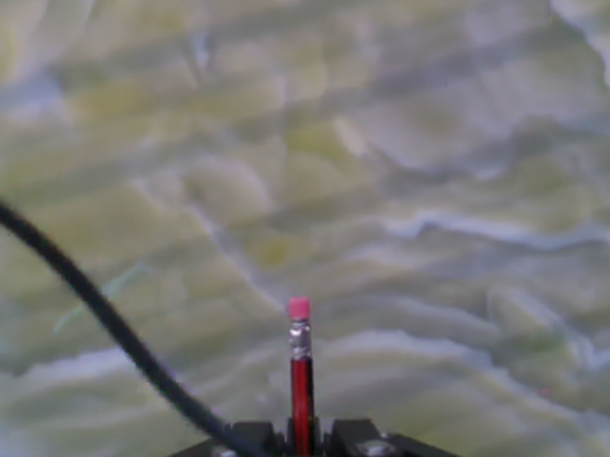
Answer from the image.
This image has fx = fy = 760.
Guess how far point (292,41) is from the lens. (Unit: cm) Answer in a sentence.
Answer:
Relative to the camera, point (292,41) sits at a depth of 30.4 centimetres.
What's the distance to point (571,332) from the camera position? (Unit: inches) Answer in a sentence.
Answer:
In camera coordinates, point (571,332) has a depth of 12.5 inches.
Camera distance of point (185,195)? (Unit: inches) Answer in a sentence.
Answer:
Measured from the camera, point (185,195) is 11.9 inches away.
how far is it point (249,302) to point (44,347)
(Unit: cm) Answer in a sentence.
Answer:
From point (249,302) to point (44,347) it is 8.1 centimetres.
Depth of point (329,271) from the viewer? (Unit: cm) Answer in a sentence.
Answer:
Point (329,271) is at a depth of 30.9 centimetres.
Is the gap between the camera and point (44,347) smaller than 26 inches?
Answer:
Yes.
